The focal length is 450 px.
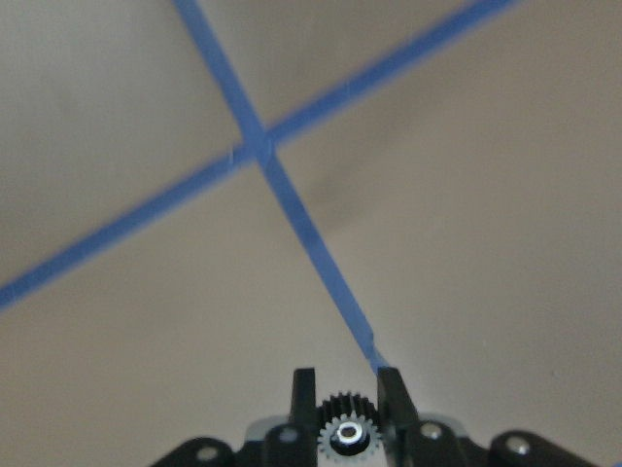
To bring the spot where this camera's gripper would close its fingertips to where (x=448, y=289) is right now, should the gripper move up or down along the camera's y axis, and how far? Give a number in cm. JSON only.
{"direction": "up", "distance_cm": 3.0}

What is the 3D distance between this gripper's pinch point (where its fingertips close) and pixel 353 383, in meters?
0.078

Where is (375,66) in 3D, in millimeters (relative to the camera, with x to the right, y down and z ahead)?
(29, -77, 208)

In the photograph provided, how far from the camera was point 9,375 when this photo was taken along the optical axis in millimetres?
233

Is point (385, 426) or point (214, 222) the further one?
point (214, 222)

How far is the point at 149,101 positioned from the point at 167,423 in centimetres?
16.4

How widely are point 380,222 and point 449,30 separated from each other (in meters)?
0.093

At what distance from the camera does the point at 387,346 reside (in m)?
0.231

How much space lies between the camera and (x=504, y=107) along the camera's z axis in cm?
21.1

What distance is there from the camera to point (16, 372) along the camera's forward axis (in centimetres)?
23.3

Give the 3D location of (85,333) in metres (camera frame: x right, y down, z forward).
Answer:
(-0.116, 0.051, 0.229)

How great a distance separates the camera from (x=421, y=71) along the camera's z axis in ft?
0.683

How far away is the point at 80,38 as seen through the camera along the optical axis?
0.674ft

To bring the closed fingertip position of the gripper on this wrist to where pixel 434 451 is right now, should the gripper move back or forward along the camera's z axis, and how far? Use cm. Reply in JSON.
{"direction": "back", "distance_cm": 5.5}

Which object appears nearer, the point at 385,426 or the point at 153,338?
the point at 385,426

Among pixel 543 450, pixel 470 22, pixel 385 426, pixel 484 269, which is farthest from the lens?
pixel 484 269

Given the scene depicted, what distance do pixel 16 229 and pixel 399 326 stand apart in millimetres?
196

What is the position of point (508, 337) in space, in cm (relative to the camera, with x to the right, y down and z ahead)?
(10.0, 5.3, 23.1)

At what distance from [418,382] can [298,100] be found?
15.4cm

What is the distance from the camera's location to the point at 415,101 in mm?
210

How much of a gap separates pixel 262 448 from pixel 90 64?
0.186 m

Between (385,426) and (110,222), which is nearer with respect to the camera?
(385,426)

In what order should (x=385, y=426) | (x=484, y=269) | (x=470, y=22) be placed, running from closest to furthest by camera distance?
(x=385, y=426) → (x=470, y=22) → (x=484, y=269)

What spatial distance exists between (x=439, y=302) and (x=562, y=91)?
0.115 meters

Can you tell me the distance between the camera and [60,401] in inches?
9.27

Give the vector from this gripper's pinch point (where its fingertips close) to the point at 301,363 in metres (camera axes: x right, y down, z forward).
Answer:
(-0.018, 0.009, 0.073)

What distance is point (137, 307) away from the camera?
22.7 centimetres
